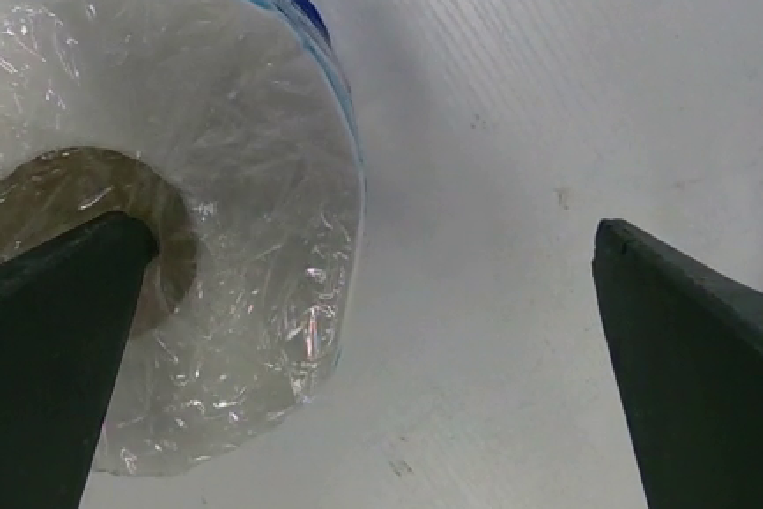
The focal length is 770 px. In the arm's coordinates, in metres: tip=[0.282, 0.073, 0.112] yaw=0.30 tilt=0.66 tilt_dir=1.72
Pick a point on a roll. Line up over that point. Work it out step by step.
Roll: pixel (69, 90)
Spot straight below the gripper: (364, 231)
Gap right in the image ≈ -0.052 m
Gap up in the image ≈ 0.030 m
Image right, in the arm's axes = (cos(yaw), sin(yaw)) = (cos(0.30), sin(0.30)) = (0.955, 0.296)
Image up, in the arm's axes = (-sin(yaw), cos(yaw)) = (-0.296, 0.955)
Move = gap right × image right + gap up × image up = -0.052 × (0.955, 0.296) + 0.030 × (-0.296, 0.955) = (-0.059, 0.013) m
New position = tip + move = (0.282, 0.073) + (-0.059, 0.013) = (0.223, 0.086) m
Distance to move = √((-0.059)² + 0.013²) = 0.060 m
Lined up before moving (within 0.02 m)? 0.060 ≥ 0.02, so no
